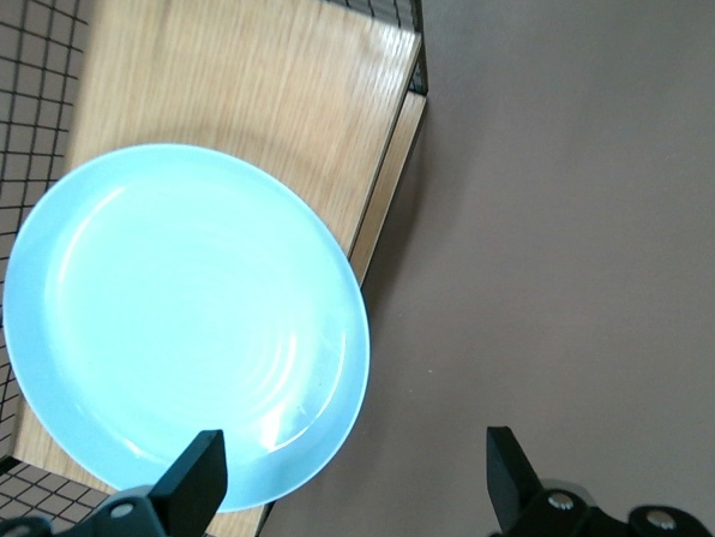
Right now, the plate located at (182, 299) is 11.9 cm from the gripper tips.
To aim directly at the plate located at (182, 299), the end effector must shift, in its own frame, up.
